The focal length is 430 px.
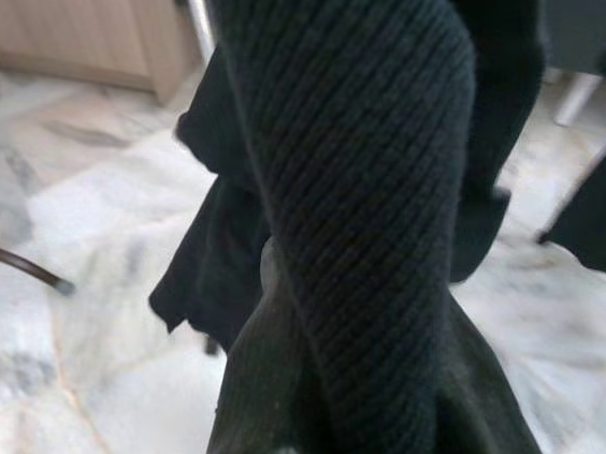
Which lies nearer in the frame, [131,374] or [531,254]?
[131,374]

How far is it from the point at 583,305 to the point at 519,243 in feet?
0.574

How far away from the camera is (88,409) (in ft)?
2.338

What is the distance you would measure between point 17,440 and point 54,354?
0.138m

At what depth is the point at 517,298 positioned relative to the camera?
857mm

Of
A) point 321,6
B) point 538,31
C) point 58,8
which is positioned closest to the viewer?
point 321,6

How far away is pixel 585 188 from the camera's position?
74.8 centimetres

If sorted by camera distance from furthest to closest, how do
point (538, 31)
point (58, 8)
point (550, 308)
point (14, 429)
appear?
point (58, 8)
point (550, 308)
point (14, 429)
point (538, 31)

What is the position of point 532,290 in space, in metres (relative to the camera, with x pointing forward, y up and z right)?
(0.869, -0.130, 0.468)

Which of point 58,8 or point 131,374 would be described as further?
point 58,8

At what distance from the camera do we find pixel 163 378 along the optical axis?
2.449 ft

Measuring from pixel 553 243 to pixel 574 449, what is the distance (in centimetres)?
36.7

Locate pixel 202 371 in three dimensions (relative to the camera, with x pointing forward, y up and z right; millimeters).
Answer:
(756, -253, -174)

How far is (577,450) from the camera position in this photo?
0.691 metres

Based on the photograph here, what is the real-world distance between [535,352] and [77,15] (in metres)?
1.226

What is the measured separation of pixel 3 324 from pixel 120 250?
23.8 centimetres

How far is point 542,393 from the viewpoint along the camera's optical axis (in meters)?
0.747

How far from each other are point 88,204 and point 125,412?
1.557 ft

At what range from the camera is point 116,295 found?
84.0 cm

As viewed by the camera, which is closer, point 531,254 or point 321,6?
point 321,6

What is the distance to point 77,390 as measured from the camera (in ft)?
2.397

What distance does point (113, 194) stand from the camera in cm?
98.6

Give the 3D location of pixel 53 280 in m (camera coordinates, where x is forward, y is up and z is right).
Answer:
(0.800, -0.099, -0.457)
